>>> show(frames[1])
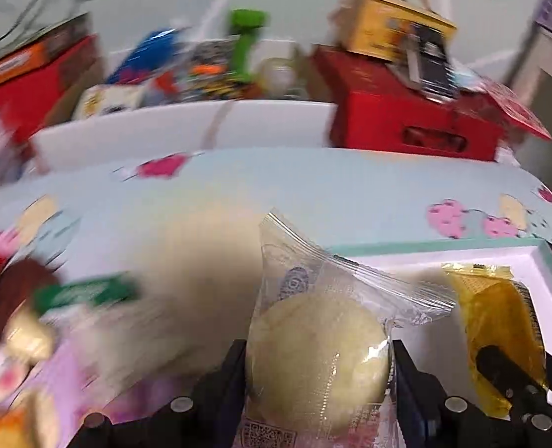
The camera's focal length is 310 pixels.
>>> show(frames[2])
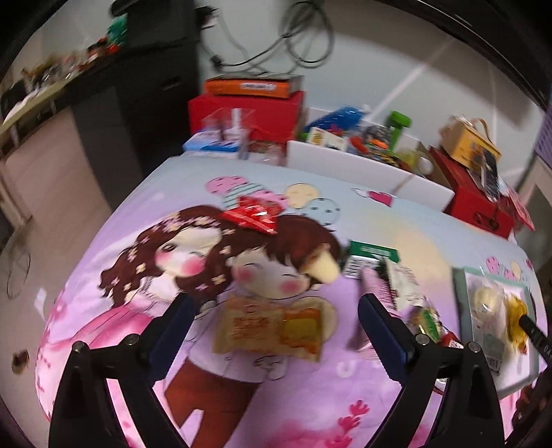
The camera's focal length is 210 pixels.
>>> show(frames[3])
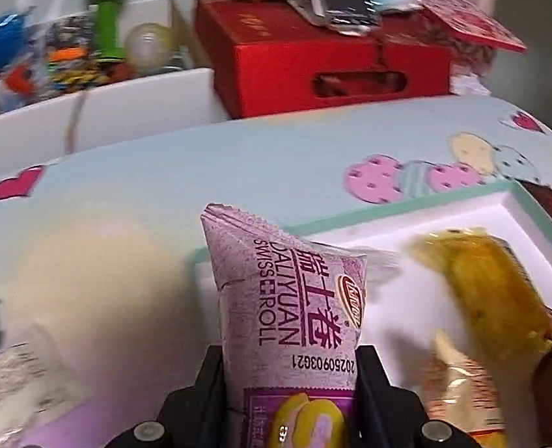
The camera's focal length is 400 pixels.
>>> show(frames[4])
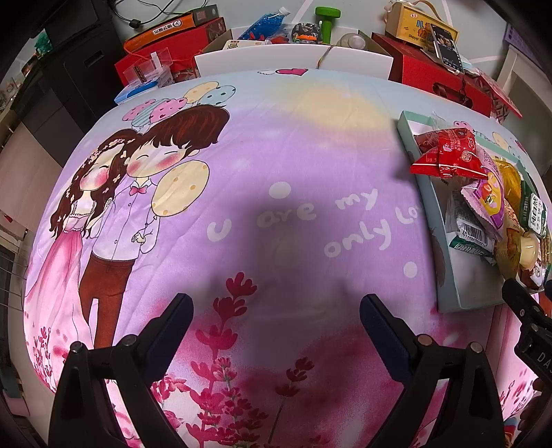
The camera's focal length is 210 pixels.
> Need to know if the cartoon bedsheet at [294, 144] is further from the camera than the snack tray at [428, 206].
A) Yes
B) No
A) Yes
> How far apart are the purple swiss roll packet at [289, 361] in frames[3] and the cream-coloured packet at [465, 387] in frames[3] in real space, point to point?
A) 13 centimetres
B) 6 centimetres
A) 13 centimetres
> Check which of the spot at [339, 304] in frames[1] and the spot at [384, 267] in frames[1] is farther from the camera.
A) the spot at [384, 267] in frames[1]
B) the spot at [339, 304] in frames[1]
A) the spot at [384, 267] in frames[1]
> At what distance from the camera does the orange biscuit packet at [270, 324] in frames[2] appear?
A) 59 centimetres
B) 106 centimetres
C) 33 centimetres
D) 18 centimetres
D) 18 centimetres
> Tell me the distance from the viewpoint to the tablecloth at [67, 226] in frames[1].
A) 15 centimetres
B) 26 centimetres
B) 26 centimetres
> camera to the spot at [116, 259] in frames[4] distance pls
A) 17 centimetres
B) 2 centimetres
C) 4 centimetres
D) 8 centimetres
A) 17 centimetres
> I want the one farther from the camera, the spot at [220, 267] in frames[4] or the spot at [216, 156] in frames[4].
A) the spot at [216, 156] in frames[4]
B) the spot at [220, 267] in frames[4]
A) the spot at [216, 156] in frames[4]
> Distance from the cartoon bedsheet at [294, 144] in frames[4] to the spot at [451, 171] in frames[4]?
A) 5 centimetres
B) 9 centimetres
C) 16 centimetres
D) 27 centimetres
C) 16 centimetres
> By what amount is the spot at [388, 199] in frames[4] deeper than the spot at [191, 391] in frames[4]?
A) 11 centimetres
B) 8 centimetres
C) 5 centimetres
C) 5 centimetres
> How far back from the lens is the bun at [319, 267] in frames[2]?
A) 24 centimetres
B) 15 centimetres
A) 24 centimetres
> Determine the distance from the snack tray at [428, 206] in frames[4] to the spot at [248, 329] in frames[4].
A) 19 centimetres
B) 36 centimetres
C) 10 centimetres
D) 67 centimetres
A) 19 centimetres
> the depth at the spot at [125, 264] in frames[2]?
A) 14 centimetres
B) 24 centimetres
B) 24 centimetres
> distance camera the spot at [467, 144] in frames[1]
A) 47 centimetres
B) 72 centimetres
A) 47 centimetres
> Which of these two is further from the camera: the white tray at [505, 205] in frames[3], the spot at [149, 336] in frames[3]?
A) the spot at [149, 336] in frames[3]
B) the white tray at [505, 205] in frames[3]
B) the white tray at [505, 205] in frames[3]
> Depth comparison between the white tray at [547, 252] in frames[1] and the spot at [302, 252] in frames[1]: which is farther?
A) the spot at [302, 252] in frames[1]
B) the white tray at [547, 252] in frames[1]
B) the white tray at [547, 252] in frames[1]
